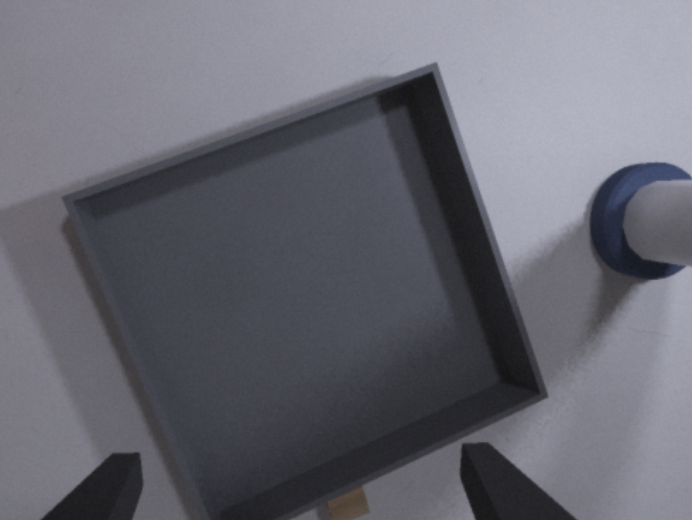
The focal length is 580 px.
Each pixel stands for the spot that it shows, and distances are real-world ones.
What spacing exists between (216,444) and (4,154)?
0.24 m

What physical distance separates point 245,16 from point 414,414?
0.31 m

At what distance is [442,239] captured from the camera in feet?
1.40

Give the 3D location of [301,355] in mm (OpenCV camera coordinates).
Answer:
(-32, 68, 412)

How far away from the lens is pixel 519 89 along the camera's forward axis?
1.419 feet

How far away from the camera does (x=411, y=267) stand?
0.42 metres

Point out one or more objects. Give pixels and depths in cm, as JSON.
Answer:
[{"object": "tray", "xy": [311, 301], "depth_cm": 41.0}, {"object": "block", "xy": [348, 506], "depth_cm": 40.6}]

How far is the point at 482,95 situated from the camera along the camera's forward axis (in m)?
0.43

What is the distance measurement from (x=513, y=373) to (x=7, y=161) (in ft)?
1.26

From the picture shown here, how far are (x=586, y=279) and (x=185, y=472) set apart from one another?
327mm

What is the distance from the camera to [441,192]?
0.42m

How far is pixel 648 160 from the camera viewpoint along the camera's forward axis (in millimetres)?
463

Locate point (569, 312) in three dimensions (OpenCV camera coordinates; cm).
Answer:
(17.5, 4.1, 46.1)

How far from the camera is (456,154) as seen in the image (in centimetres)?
38.7

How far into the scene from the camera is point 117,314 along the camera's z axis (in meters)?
0.34
